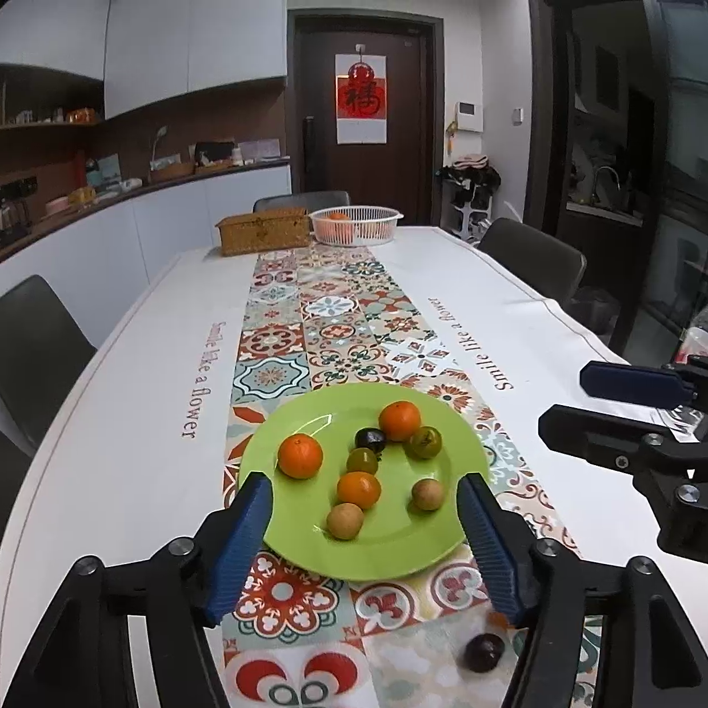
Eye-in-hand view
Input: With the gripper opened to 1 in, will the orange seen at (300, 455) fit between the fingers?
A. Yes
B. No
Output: B
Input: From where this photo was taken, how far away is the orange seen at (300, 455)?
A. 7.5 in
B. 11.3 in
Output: B
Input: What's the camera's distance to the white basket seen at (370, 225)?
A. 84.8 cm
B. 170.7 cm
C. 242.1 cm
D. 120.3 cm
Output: A
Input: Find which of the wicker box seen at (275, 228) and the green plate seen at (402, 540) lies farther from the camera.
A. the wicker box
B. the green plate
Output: A
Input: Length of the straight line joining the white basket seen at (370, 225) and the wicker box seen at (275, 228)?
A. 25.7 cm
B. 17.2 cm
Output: A
